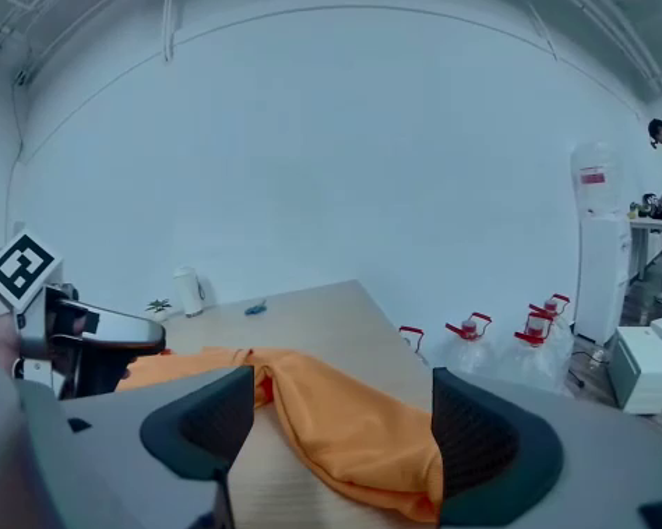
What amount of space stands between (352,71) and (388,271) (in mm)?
892

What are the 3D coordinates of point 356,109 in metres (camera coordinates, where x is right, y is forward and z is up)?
(0.104, 0.759, 0.643)

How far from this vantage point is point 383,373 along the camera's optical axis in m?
0.281

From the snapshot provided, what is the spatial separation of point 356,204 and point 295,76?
2.059 ft

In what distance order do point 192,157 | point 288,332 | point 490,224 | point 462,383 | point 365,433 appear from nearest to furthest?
point 462,383
point 365,433
point 288,332
point 192,157
point 490,224

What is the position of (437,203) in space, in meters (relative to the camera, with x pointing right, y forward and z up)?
(0.460, 0.834, 0.267)

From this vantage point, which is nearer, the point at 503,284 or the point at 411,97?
the point at 411,97

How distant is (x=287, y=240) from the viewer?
82.4 centimetres

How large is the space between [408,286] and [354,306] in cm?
41.0

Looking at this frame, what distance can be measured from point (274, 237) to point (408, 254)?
21.93 inches

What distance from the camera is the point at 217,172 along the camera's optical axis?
0.766 m

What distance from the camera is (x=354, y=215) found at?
824 millimetres

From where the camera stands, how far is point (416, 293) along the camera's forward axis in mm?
888

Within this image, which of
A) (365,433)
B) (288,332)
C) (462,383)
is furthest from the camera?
(288,332)

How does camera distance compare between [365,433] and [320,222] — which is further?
[320,222]

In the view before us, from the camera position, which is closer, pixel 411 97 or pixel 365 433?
pixel 365 433

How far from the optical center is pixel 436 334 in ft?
2.984

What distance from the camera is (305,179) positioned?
2.599ft

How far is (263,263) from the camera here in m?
0.831

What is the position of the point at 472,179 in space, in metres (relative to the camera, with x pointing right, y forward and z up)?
(0.652, 0.827, 0.397)

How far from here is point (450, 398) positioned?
0.215ft

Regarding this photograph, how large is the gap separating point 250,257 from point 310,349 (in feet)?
1.828

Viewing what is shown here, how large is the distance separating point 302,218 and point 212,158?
1.499 ft
